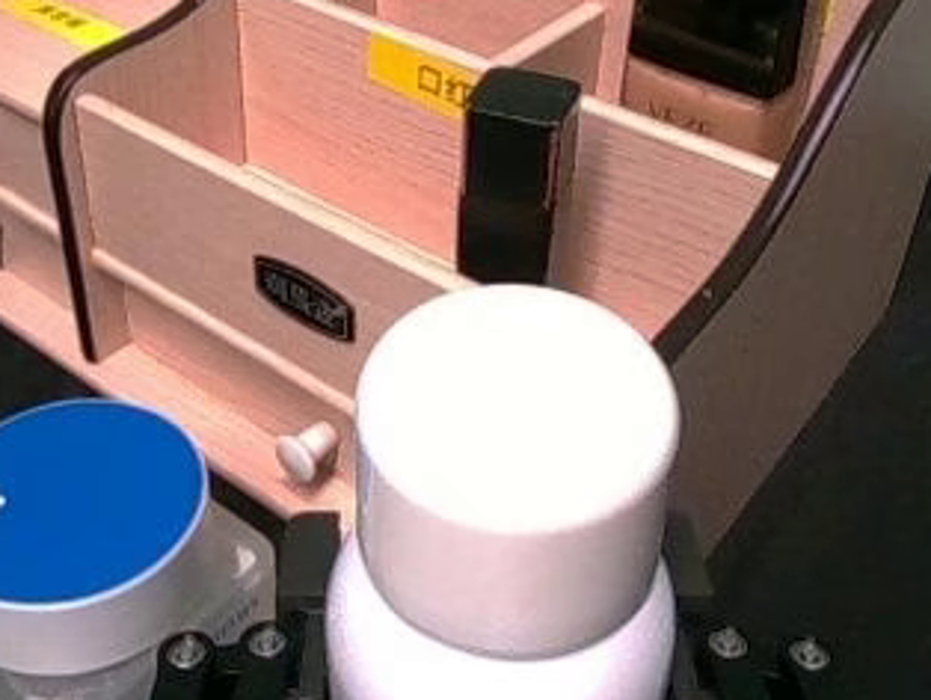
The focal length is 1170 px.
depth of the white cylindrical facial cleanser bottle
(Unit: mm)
roughly 117 millimetres
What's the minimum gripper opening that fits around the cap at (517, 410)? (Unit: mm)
roughly 31 millimetres
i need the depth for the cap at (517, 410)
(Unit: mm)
roughly 121 millimetres
